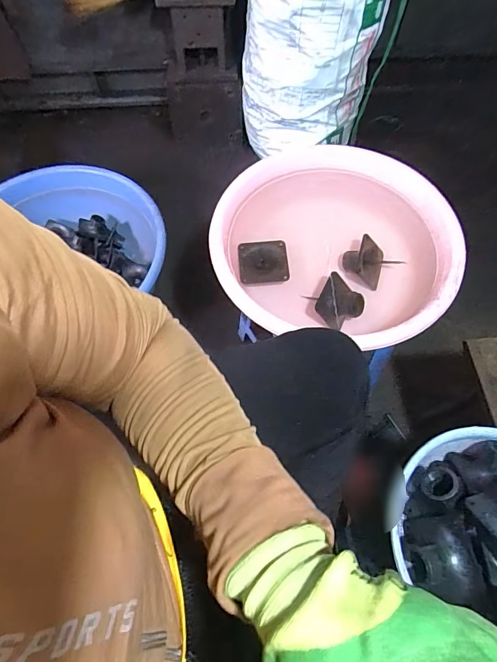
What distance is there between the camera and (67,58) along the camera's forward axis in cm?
160.1

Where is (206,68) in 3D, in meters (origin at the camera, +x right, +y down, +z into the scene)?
(-0.160, -0.991, 1.512)

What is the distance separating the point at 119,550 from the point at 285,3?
1.34m

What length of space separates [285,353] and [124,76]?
5.291ft

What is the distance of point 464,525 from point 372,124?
182.8 cm

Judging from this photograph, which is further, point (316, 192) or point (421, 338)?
point (421, 338)

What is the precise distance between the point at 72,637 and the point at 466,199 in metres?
1.91

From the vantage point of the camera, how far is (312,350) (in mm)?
524

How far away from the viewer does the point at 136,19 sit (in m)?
1.48

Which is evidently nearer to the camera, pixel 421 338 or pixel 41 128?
pixel 421 338

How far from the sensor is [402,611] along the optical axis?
0.543 feet

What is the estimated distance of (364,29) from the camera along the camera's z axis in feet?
3.70

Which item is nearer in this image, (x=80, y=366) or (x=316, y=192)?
(x=80, y=366)

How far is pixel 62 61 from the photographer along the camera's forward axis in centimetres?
161.5

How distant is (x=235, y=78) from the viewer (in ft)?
4.79

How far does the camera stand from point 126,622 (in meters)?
0.18

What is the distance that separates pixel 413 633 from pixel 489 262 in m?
1.60

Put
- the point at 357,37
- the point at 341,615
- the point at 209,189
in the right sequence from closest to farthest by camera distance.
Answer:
1. the point at 341,615
2. the point at 357,37
3. the point at 209,189

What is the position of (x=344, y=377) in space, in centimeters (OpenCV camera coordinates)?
(12.6, 6.1, 52.9)

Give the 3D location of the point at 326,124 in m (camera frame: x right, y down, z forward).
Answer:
(0.262, -0.693, 1.345)

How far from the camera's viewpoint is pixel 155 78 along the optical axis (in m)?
1.64

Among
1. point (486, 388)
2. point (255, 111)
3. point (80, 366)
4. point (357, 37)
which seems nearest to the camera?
point (80, 366)

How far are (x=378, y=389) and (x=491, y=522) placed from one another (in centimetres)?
78.6
